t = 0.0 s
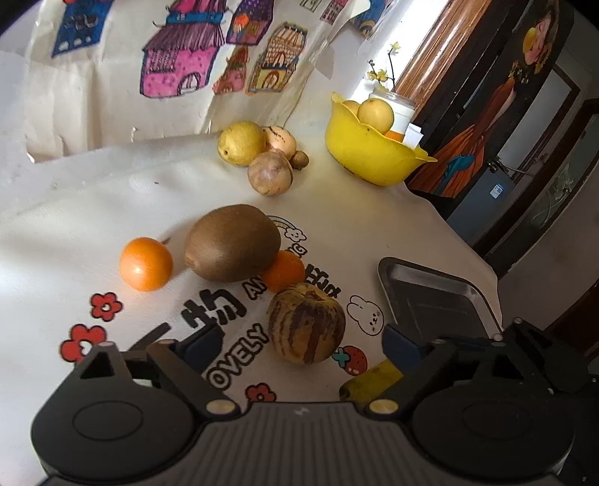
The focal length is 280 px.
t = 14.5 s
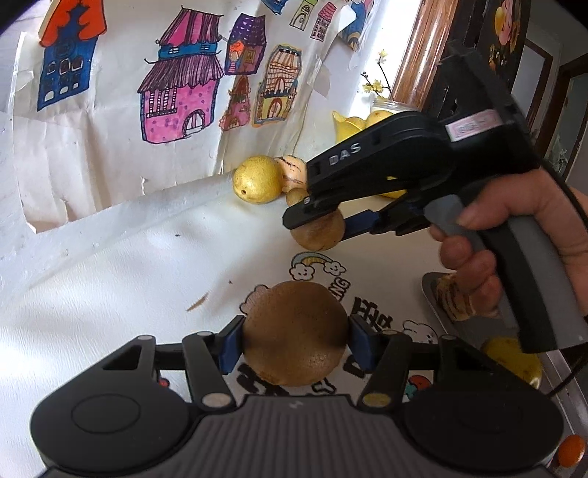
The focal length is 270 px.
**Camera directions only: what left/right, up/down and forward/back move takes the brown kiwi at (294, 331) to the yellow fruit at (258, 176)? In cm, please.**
Left 3.8 centimetres / up 11.5 centimetres / forward 14.8 centimetres

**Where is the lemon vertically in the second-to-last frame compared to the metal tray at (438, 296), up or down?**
Up

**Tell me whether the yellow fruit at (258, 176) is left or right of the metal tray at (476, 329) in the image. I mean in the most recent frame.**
Left

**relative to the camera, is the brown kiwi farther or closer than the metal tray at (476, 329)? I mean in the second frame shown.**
Closer

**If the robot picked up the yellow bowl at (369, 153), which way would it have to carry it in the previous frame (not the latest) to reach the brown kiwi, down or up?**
Down

